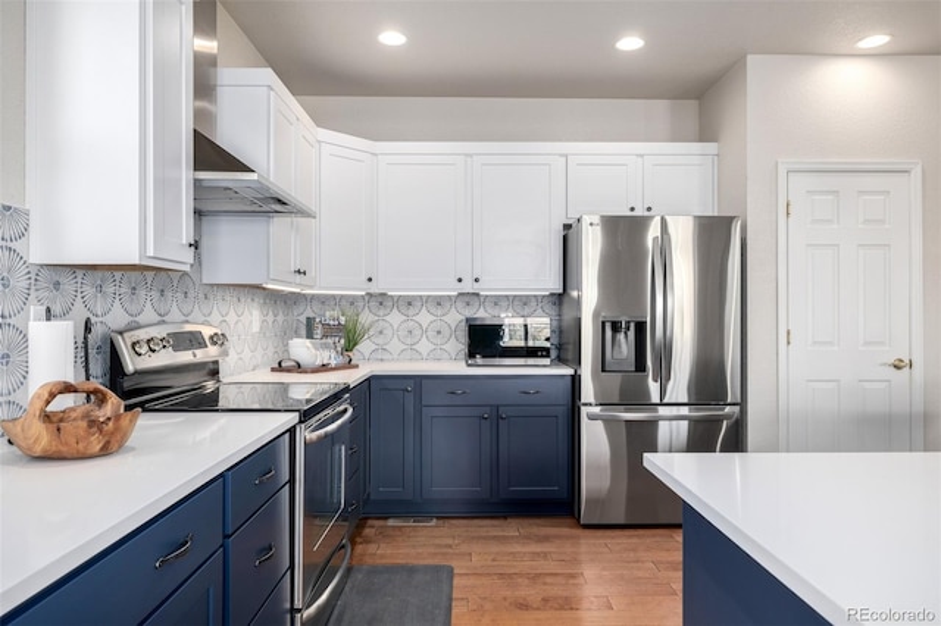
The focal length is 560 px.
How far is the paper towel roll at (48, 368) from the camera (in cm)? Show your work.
Edges: (50, 320), (50, 410)
Physical size ≈ 23.4 cm
Size in the image = 410 - 320 = 90 px
Depth = focal length * physical size / size in the image = 560 * 23.4 / 90 = 145.6 cm
